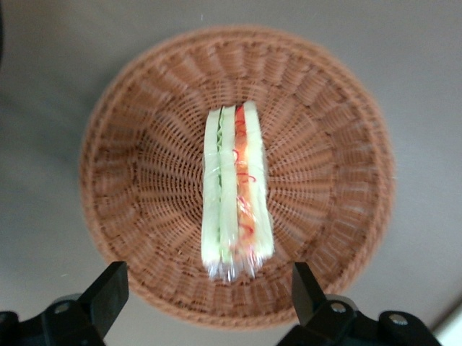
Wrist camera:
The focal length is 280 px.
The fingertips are 16.1 cm off the table.
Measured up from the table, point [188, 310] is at 5.3 cm.
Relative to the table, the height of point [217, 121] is 4.5 cm.
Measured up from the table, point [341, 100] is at 5.1 cm.
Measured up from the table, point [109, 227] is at 4.2 cm.
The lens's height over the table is 31.0 cm.
